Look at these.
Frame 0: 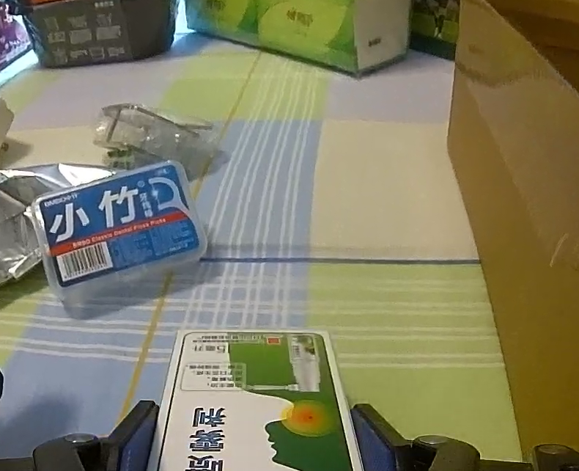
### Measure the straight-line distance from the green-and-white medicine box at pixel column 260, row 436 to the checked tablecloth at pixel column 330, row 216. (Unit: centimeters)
22.2 cm.

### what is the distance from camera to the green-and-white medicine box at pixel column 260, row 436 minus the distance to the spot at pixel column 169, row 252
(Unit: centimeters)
-15.5 cm.

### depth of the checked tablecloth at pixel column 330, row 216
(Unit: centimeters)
33.3 cm.

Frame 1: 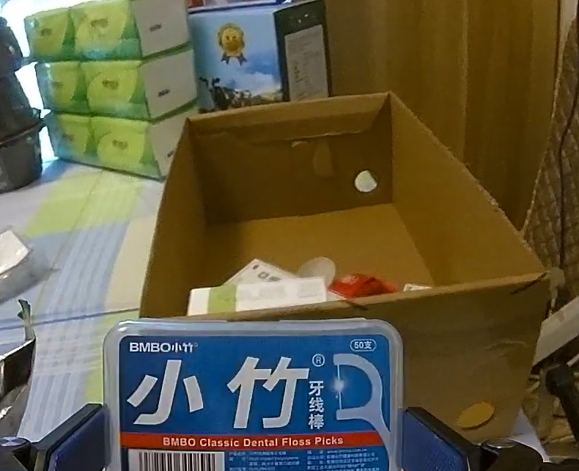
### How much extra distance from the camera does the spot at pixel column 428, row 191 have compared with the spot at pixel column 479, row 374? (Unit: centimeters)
17.6 cm.

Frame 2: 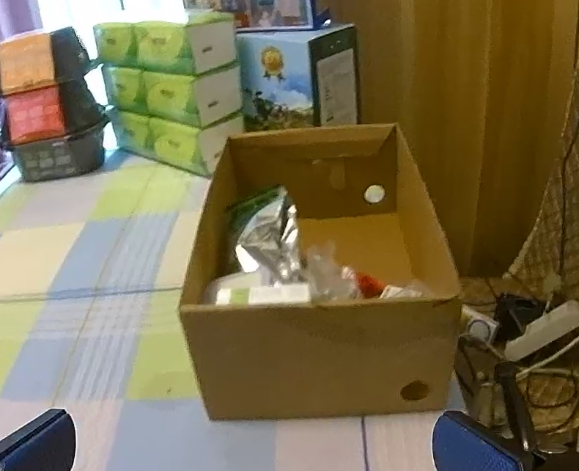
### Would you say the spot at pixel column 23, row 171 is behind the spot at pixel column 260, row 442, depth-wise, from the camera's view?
Yes.

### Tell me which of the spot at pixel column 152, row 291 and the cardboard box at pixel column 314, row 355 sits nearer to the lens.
The cardboard box at pixel column 314, row 355.

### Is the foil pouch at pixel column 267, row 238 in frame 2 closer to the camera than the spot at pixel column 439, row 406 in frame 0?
No.

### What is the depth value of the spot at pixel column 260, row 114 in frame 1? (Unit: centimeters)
54.2 cm.

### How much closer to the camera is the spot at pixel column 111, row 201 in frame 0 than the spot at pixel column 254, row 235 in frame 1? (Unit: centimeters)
30.7 cm.

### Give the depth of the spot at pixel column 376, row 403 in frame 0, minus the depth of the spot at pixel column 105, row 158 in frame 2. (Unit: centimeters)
-75.2 cm.

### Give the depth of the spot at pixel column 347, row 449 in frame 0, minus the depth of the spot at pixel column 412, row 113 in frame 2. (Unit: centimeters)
-90.0 cm.

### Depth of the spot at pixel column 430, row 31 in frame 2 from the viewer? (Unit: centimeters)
93.3 cm.

